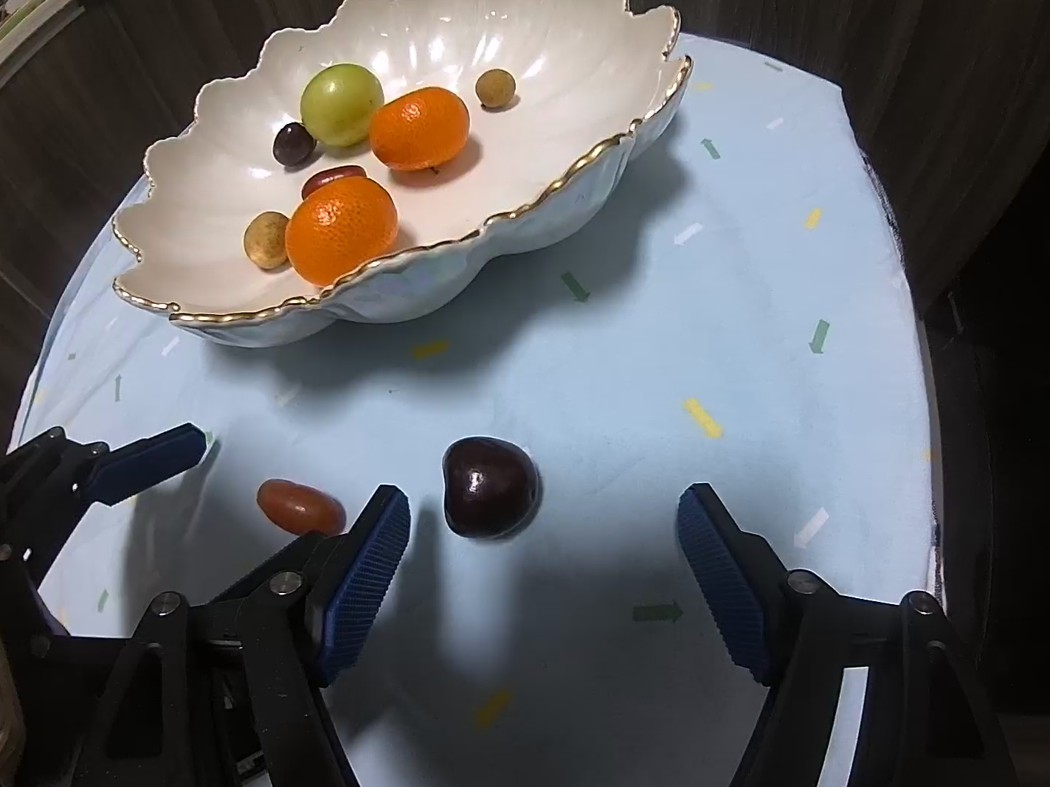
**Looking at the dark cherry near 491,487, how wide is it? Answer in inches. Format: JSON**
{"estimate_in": 1}

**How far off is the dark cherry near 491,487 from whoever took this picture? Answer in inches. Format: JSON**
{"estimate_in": 5}

